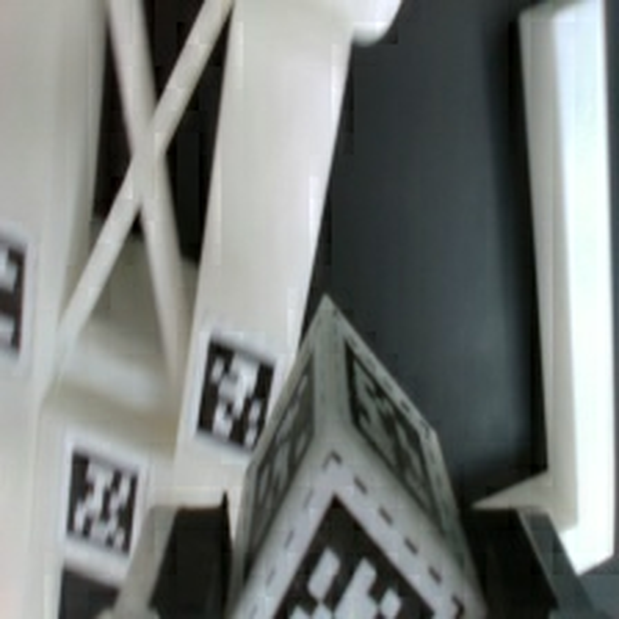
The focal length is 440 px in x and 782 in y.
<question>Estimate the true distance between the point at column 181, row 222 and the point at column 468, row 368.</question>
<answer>6.4 in</answer>
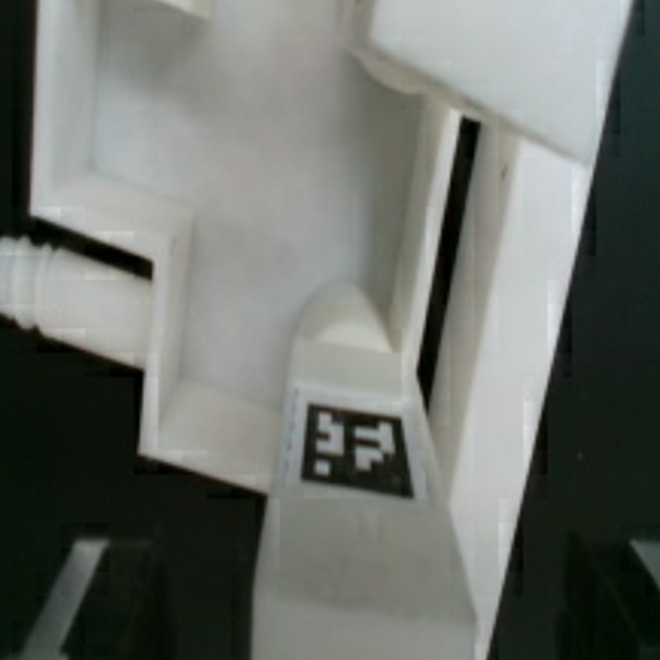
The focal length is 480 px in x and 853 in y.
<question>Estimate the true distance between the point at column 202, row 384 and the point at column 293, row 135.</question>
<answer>2.1 in</answer>
